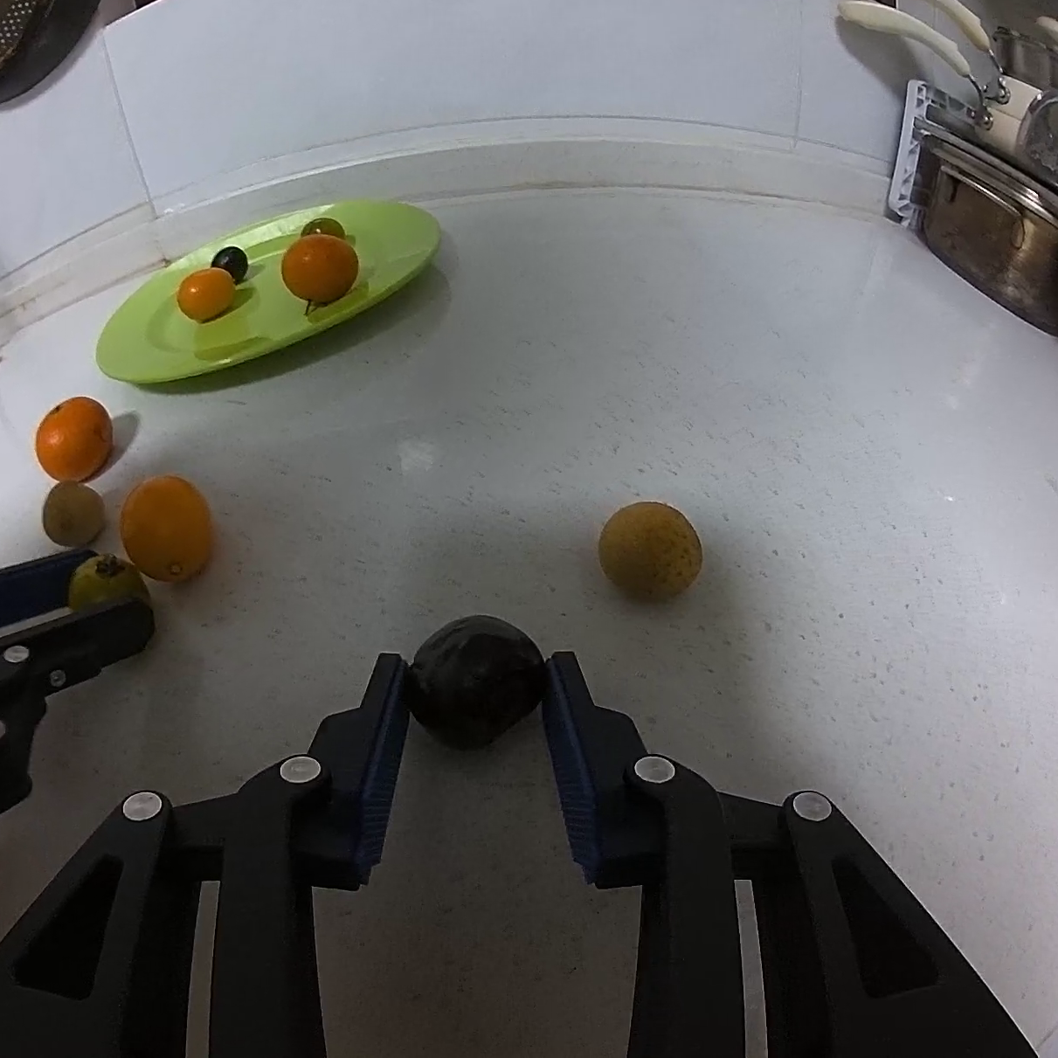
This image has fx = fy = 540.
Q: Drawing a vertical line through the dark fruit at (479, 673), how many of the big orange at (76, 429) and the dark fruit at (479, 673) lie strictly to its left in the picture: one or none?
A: one
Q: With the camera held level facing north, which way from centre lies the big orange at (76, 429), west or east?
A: west
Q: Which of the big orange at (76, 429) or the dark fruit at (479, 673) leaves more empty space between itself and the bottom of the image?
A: the big orange
